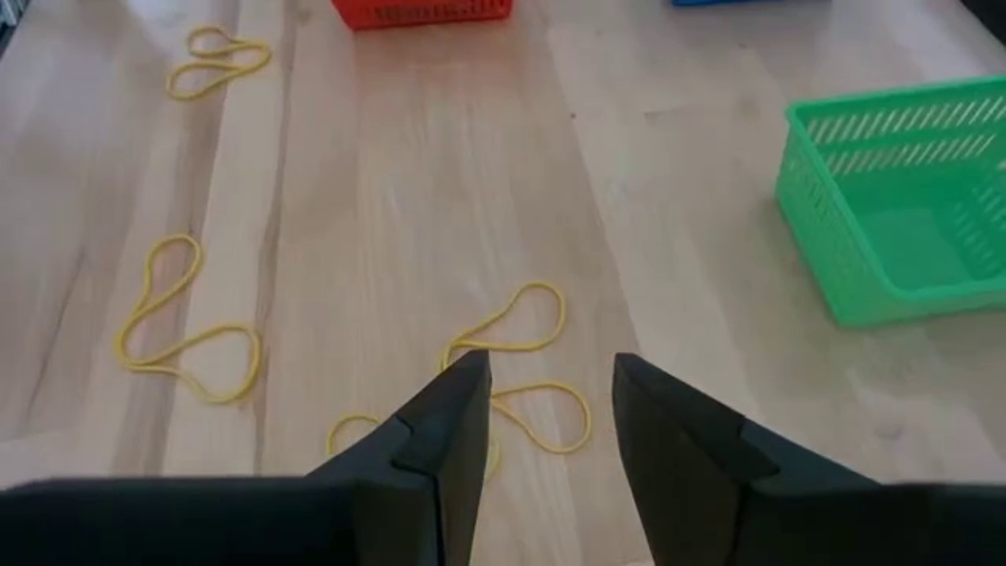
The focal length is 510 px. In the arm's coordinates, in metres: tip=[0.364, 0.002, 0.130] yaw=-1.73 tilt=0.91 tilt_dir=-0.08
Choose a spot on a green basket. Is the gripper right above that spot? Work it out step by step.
Green basket: at (892, 172)
Where the gripper would land: (556, 486)
Gap right in the image ≈ 0.199 m
Gap up in the image ≈ 0.166 m
Image right, in the arm's axes = (cos(yaw), sin(yaw)) = (cos(-1.73), sin(-1.73)) = (-0.159, -0.987)
Image up, in the arm's axes = (-sin(yaw), cos(yaw)) = (0.987, -0.159)
Move = gap right × image right + gap up × image up = 0.199 × (-0.159, -0.987) + 0.166 × (0.987, -0.159) = (0.132, -0.223) m
Target = tip + move = (0.364, 0.002) + (0.132, -0.223) = (0.496, -0.221) m
Distance to move = √(0.132² + (-0.223)²) = 0.259 m
Lined up (within 0.02 m)? 0.259 ≥ 0.02, so no
